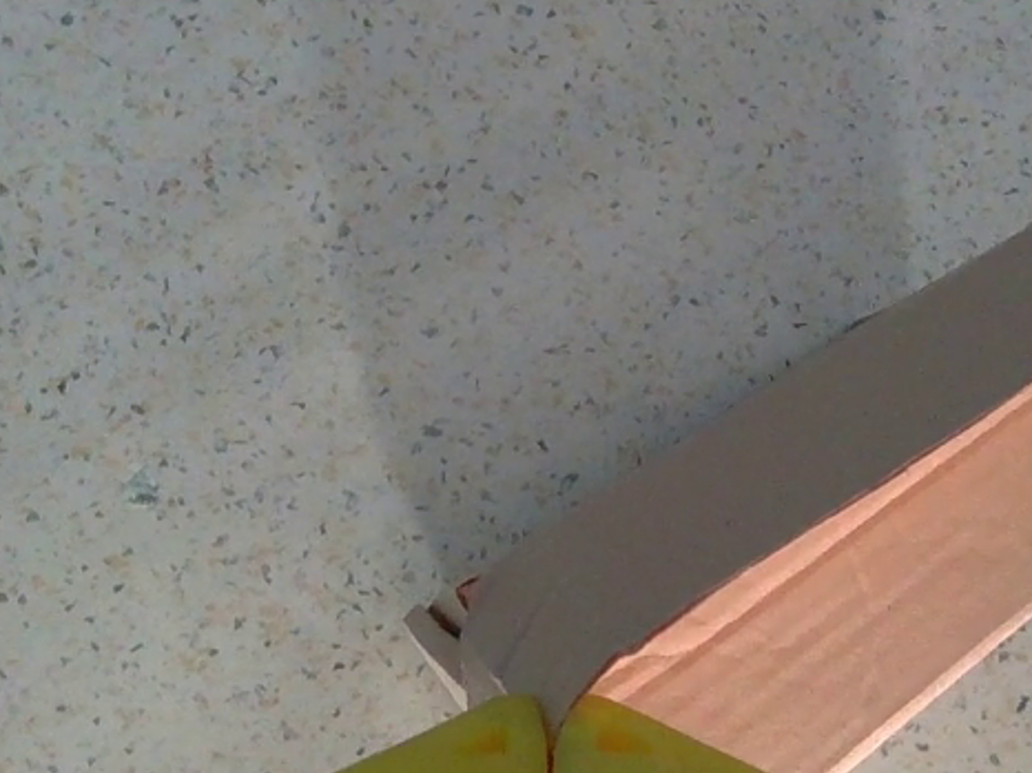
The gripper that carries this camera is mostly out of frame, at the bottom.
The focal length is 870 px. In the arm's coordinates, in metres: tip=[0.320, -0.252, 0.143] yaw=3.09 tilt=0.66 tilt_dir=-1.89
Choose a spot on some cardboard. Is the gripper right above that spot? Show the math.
Cardboard: pixel (796, 576)
Spot straight below the gripper: (456, 648)
Gap right in the image: about 0.051 m
Gap up in the image: about 0.018 m
Image right, in the arm's axes = (cos(yaw), sin(yaw)) = (cos(3.09), sin(3.09)) = (-0.999, 0.052)
Image up, in the arm's axes = (-sin(yaw), cos(yaw)) = (-0.052, -0.999)
Move = gap right * image right + gap up * image up = 0.051 * (-0.999, 0.052) + 0.018 * (-0.052, -0.999) = (-0.052, -0.015) m
New position = tip + move = (0.320, -0.252) + (-0.052, -0.015) = (0.268, -0.267) m
Distance to move = sqrt((-0.052)^2 + (-0.015)^2) = 0.054 m
Lined up (within 0.02 m)? 0.054 >= 0.02, so no
